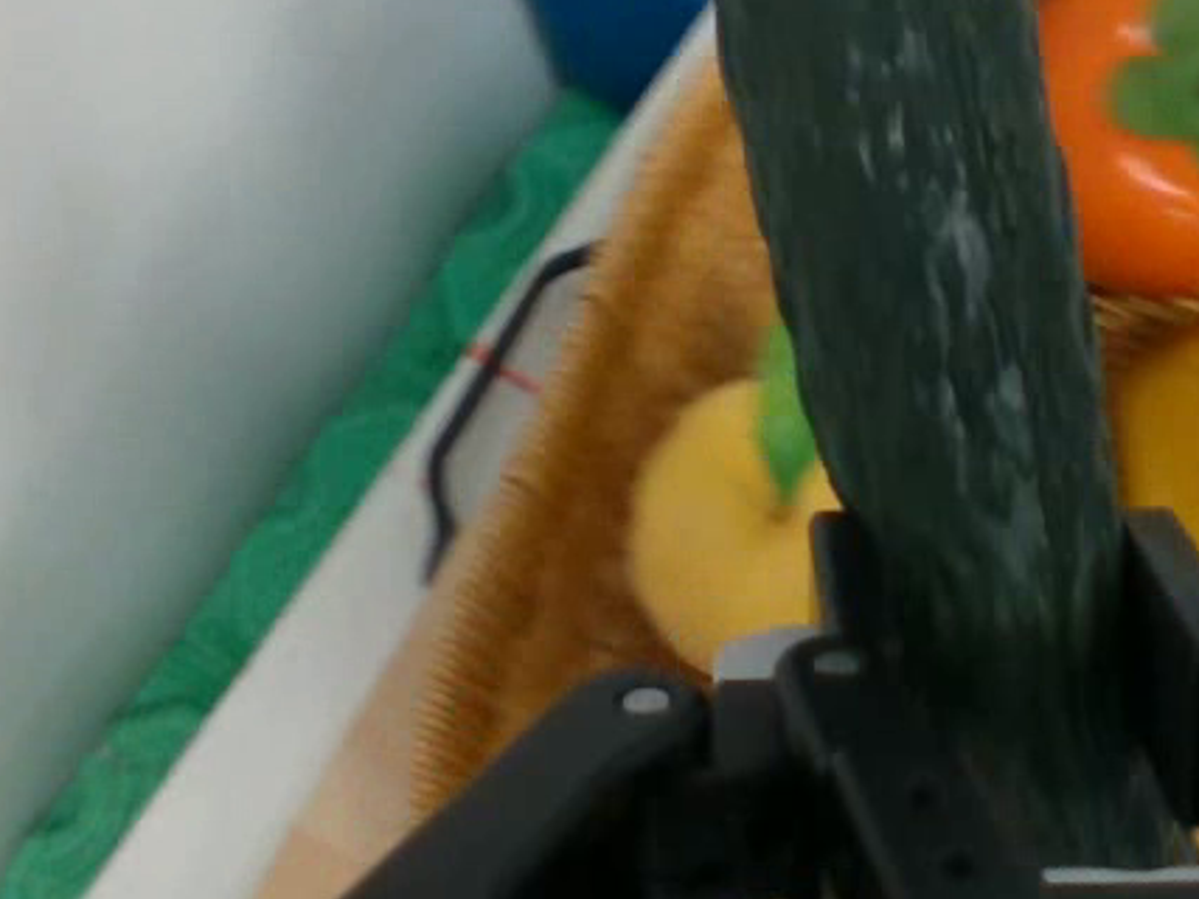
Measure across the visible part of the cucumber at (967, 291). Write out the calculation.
Real size ≈ 3.0 cm
Endpoints: (788, 328), (1080, 269)
Size in pixels = sqrt((1080 - 788)^2 + (328 - 269)^2) = 298 px
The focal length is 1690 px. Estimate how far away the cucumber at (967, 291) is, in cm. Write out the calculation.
Depth = focal length * real size / size in pixels = 1690 * 3.0 / 298 = 17.0 cm
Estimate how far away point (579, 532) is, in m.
0.410
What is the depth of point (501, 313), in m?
0.503
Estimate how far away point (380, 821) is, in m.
0.443
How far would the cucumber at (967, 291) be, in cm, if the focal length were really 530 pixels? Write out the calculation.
Depth = focal length * real size / size in pixels = 530 * 3.0 / 298 = 5.3 cm
